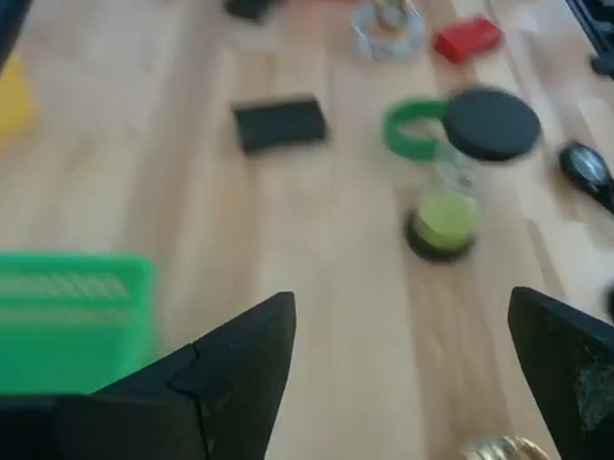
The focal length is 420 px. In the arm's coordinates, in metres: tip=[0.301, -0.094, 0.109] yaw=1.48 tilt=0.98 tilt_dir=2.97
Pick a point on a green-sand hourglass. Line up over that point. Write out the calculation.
Green-sand hourglass: at (450, 192)
Going straight down, the gripper lands at: (361, 412)
Gap right in the image ≈ 0.046 m
Gap up in the image ≈ 0.111 m
Image right, in the arm's axes = (cos(yaw), sin(yaw)) = (cos(1.48), sin(1.48)) = (0.091, 0.996)
Image up, in the arm's axes = (-sin(yaw), cos(yaw)) = (-0.996, 0.091)
Move = gap right × image right + gap up × image up = 0.046 × (0.091, 0.996) + 0.111 × (-0.996, 0.091) = (-0.106, 0.056) m
New position = tip + move = (0.301, -0.094) + (-0.106, 0.056) = (0.195, -0.038) m
Distance to move = √((-0.106)² + 0.056²) = 0.120 m
Already lined up (within 0.02 m)? 0.120 ≥ 0.02, so no
